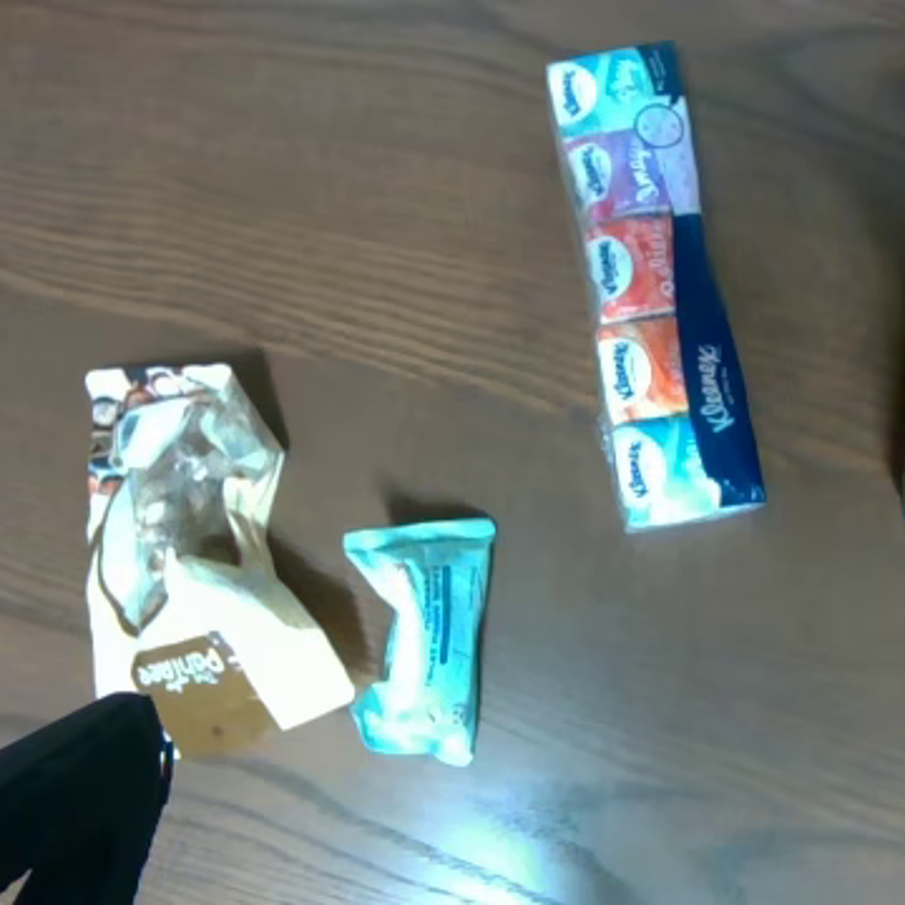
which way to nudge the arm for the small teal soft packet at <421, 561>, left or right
left
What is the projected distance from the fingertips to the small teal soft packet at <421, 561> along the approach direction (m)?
0.282
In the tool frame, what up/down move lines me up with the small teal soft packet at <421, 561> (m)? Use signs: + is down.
0.163
